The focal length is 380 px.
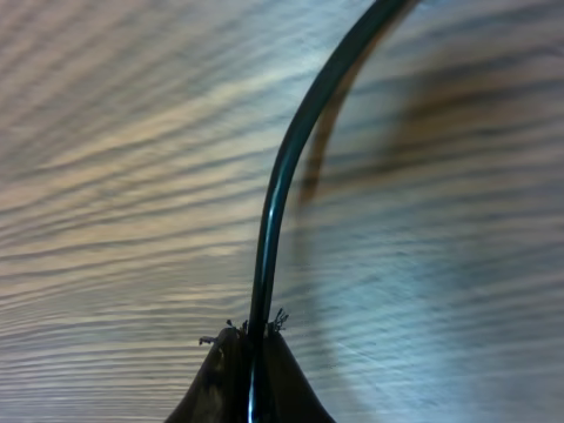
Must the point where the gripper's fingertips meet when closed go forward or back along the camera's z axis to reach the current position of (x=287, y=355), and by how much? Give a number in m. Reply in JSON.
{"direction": "back", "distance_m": 0.018}

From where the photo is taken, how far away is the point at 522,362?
126 millimetres

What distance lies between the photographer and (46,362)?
19.3 centimetres

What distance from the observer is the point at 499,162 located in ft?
0.350

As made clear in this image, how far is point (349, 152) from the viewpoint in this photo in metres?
0.116

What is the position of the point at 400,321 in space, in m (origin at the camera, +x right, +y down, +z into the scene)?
(0.040, 0.037, 0.132)

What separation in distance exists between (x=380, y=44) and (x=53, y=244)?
0.151 m

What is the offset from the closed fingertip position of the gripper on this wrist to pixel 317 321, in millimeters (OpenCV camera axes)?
(19, 6, 45)

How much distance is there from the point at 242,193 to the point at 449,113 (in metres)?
0.066

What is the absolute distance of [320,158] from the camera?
118 millimetres

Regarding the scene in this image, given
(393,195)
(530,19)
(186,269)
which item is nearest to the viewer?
(530,19)

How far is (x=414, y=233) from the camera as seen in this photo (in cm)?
12.0

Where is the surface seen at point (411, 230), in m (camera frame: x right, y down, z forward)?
(0.040, 0.006, 0.120)

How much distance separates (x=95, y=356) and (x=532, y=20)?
0.210 m

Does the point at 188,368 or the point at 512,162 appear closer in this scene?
the point at 512,162

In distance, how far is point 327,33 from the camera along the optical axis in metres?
0.105

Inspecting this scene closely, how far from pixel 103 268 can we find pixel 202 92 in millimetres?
89

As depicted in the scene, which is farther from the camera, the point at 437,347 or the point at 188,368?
the point at 188,368

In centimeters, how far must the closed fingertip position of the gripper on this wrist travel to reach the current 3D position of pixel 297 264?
4.4

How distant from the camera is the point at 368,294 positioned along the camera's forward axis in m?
0.131

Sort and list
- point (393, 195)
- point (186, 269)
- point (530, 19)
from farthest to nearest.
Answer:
point (186, 269)
point (393, 195)
point (530, 19)

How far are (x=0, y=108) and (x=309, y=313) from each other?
14.3 centimetres

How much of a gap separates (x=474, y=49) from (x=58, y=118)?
13.8 centimetres

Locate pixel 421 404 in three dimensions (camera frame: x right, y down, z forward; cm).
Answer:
(5.1, 7.1, 14.2)

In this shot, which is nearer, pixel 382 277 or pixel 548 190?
pixel 548 190

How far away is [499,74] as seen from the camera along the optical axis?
0.326 ft

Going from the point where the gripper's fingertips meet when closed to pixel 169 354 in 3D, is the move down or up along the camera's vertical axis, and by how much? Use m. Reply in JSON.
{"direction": "down", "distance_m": 0.029}
